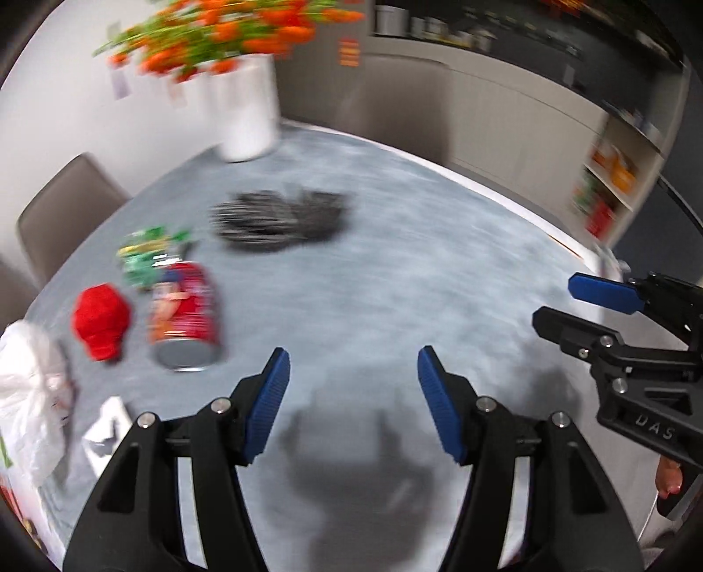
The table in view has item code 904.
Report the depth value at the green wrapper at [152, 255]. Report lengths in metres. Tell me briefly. Maybe 0.251 m.
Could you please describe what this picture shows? A black gripper with blue-tipped fingers reaches over a grey table holding a red can, some crumpled items and a white vase of orange flowers, with another gripper at the right.
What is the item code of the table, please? 904
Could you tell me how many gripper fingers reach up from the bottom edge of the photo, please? There are two gripper fingers reaching up from the bottom edge.
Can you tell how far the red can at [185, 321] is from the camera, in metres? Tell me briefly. About 0.192 m from the camera.
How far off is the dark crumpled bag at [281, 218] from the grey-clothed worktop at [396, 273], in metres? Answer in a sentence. My estimate is 0.139 m.
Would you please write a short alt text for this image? Robot grippers over a grey table scattered with small items.
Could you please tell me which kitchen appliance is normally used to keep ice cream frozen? A freezer
